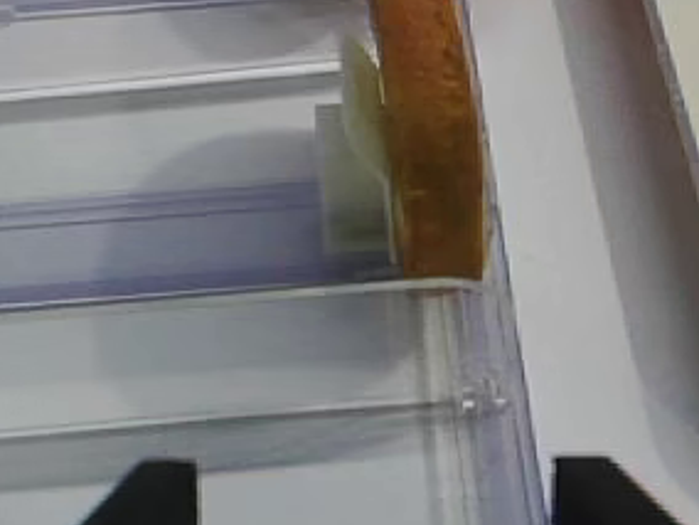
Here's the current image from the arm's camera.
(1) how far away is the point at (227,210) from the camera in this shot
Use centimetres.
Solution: The camera is separated from the point at (227,210) by 35 cm.
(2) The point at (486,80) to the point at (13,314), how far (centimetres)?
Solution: In the real scene, the point at (486,80) and the point at (13,314) are separated by 16 cm, point to point.
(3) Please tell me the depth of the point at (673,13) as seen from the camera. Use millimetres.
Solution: The camera is separated from the point at (673,13) by 384 mm.
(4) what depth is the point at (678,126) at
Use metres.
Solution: Along the camera's viewing axis, the point at (678,126) is 0.35 m out.
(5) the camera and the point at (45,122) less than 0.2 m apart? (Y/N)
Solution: N
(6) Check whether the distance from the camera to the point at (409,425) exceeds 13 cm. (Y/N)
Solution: Y
